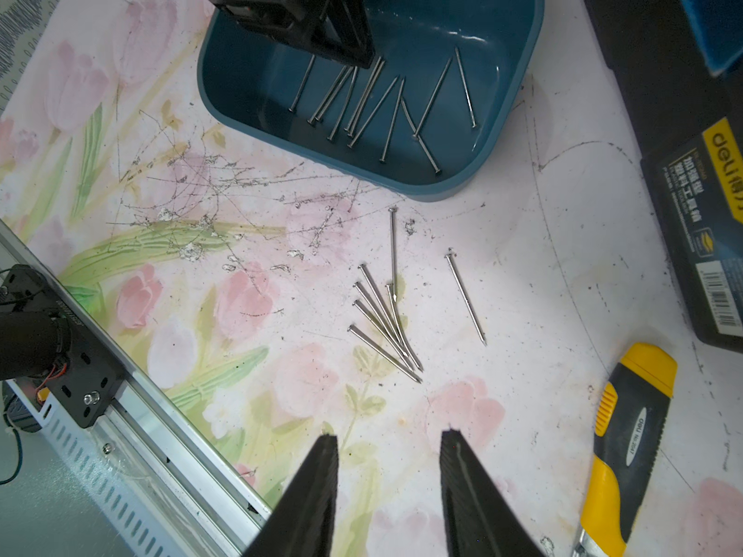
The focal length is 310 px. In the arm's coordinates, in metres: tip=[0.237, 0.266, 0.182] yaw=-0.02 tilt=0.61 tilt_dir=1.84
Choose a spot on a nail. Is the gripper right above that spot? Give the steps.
Nail: at (447, 254)
Where the gripper would land: (427, 364)
Offset right in the picture ≈ 0.017 m
Offset up in the picture ≈ 0.085 m
Picture right, in the arm's axes = (cos(yaw), sin(yaw)) = (cos(-0.02), sin(-0.02)) = (1.000, -0.020)
Picture up, in the arm's axes = (-sin(yaw), cos(yaw)) = (0.020, 1.000)
Move = offset right × picture right + offset up × picture up = 0.017 × (1.000, -0.020) + 0.085 × (0.020, 1.000) = (0.019, 0.085) m
Goal = tip + move = (0.237, 0.266) + (0.019, 0.085) = (0.256, 0.351) m
Length of the move = √(0.019² + 0.085²) = 0.087 m
Lined up (within 0.02 m)? 0.087 ≥ 0.02, so no
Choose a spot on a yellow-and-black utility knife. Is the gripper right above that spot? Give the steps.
Yellow-and-black utility knife: at (629, 422)
Where the gripper would land: (427, 364)
Offset right in the picture ≈ 0.135 m
Offset up in the picture ≈ -0.027 m
Picture right, in the arm's axes = (cos(yaw), sin(yaw)) = (cos(-0.02), sin(-0.02)) = (1.000, -0.020)
Picture up, in the arm's axes = (-sin(yaw), cos(yaw)) = (0.020, 1.000)
Move = offset right × picture right + offset up × picture up = 0.135 × (1.000, -0.020) + (-0.027) × (0.020, 1.000) = (0.134, -0.030) m
Goal = tip + move = (0.237, 0.266) + (0.134, -0.030) = (0.371, 0.236) m
Length of the move = √(0.134² + (-0.030)²) = 0.137 m
Lined up (within 0.02 m)? 0.137 ≥ 0.02, so no
